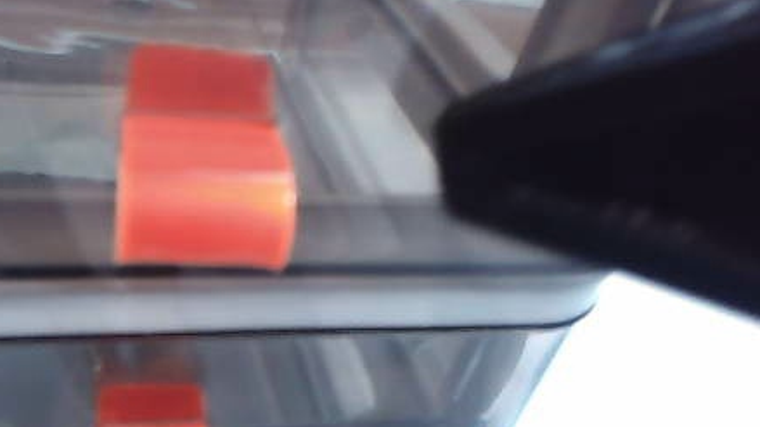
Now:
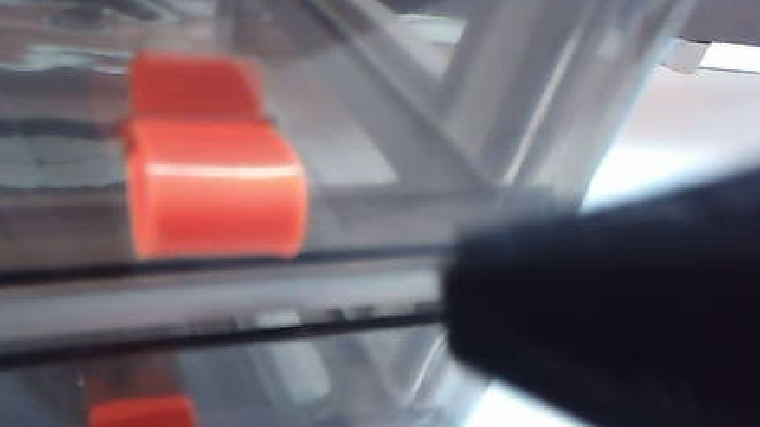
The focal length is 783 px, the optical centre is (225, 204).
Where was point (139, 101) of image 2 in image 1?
moved
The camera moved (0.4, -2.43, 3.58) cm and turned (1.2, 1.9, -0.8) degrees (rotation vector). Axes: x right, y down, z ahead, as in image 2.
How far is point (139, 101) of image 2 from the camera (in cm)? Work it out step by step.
Same point in image 1: it moved, so can't triangulate
Depth by eye ≈ 7.7 cm
